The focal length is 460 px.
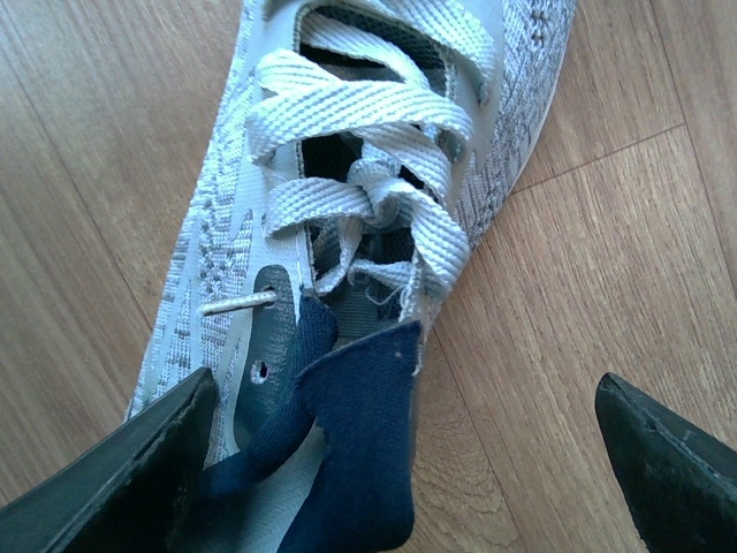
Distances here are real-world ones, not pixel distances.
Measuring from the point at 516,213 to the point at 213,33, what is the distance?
5.21 inches

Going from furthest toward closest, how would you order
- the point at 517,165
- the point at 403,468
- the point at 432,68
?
the point at 517,165
the point at 432,68
the point at 403,468

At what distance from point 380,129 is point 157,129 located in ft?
0.427

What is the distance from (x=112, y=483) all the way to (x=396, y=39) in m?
0.090

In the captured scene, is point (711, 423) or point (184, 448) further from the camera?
point (711, 423)

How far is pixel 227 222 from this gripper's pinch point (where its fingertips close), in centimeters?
5.4

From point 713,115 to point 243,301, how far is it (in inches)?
7.09

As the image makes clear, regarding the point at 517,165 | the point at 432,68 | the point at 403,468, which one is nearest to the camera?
the point at 403,468

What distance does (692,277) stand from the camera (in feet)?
0.580

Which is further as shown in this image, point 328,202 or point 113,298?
point 113,298

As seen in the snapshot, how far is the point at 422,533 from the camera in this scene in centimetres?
20.4

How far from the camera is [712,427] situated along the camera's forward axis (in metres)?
0.188

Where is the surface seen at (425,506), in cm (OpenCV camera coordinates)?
(2.5, 9.9, 20.1)

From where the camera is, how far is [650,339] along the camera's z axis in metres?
0.182

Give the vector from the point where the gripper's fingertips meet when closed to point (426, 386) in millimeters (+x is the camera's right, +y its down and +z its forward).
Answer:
(16, 21, 90)

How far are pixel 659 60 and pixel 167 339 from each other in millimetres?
189

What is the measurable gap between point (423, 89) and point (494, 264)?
0.356 ft

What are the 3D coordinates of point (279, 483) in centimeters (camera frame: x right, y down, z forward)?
(-1.6, 3.6, 8.3)

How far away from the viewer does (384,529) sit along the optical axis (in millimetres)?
69

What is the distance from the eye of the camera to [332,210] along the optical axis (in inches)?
3.27

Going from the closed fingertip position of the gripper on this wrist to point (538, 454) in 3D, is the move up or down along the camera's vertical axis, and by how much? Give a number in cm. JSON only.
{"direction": "down", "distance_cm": 5.1}

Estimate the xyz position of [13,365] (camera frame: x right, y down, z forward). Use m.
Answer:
(-0.152, 0.036, 0.194)

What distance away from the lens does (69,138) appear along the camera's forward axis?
178 mm

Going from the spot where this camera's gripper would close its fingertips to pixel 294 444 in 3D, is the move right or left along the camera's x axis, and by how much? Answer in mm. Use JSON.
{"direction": "left", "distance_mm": 21}

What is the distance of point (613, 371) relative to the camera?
0.185 m

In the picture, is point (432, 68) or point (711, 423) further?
point (711, 423)

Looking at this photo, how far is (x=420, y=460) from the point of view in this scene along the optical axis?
7.76 inches
